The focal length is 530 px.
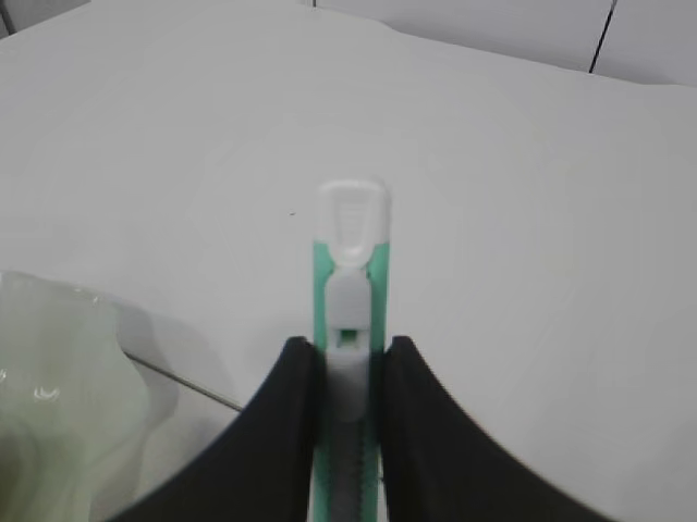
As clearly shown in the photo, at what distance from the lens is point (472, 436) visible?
78mm

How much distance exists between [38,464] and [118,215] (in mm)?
214

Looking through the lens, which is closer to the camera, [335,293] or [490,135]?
[335,293]

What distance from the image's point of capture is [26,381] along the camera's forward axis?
319 mm

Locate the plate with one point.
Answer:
(53, 380)

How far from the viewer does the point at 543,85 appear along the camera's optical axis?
24.19 inches

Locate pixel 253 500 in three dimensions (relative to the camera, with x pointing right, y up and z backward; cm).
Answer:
(-1.1, -3.0, -6.2)

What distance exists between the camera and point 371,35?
72.1 cm

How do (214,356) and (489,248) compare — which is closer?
(214,356)

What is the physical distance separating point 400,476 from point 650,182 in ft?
1.571

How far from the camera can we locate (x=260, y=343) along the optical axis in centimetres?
35.4

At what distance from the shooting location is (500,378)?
0.332 m

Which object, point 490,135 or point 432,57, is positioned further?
point 432,57

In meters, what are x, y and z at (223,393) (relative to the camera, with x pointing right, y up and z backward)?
(-0.077, -0.093, -0.326)

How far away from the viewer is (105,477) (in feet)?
0.943

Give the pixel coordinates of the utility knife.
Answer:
[351, 284]

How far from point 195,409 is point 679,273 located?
0.352 meters

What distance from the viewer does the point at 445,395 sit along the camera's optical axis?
3.57 inches

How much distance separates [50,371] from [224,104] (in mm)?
353
